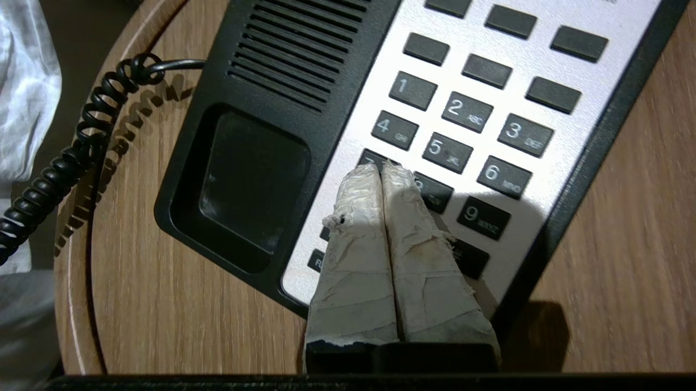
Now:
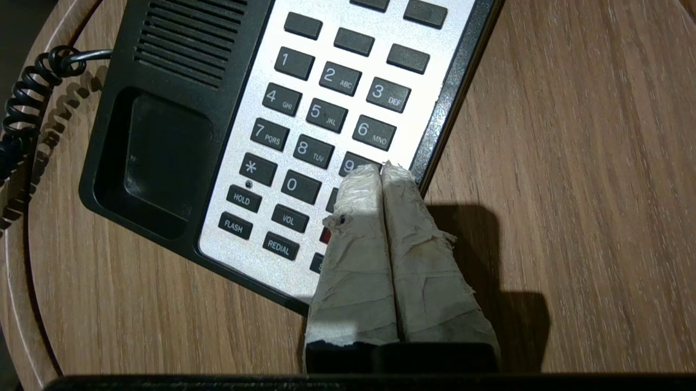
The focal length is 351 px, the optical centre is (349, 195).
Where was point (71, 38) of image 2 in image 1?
[149, 44]
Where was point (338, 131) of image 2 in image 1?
[460, 172]
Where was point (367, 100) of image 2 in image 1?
[499, 139]
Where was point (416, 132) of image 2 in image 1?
[557, 181]
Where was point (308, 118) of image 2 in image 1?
[425, 154]
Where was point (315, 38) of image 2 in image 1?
[440, 64]
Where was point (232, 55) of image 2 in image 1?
[340, 76]
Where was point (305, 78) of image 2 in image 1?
[425, 108]
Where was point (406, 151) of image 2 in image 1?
[542, 202]
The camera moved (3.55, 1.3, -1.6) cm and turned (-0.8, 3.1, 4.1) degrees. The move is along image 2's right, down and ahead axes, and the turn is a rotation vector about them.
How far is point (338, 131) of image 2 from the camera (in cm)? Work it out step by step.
In image 1: (460, 172)
Lens distortion: small
Without the rotation = (460, 172) rotated by (0.8, -3.1, -4.1) degrees = (438, 160)
Disparity in x = 438 − 338 = 100 px
Pixels from centre = 438 − 349 = 89 px
Depth = (focal length × move right − pixels from centre × move ahead) ÷ disparity = (351 × 3.55 − 89 × (-1.6)) ÷ 100 = (1246.05 − (-142.4)) ÷ 100 = 1388.45 ÷ 100 = 13.9 cm
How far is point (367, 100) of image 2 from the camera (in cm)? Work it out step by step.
In image 1: (499, 139)
Lens distortion: small
Without the rotation = (499, 139) rotated by (0.8, -3.1, -4.1) degrees = (473, 125)
Disparity in x = 473 − 367 = 106 px
Pixels from centre = 473 − 349 = 124 px
Depth = (focal length × move right − pixels from centre × move ahead) ÷ disparity = (351 × 3.55 − 124 × (-1.6)) ÷ 106 = (1246.05 − (-198.4)) ÷ 106 = 1444.45 ÷ 106 = 13.6 cm
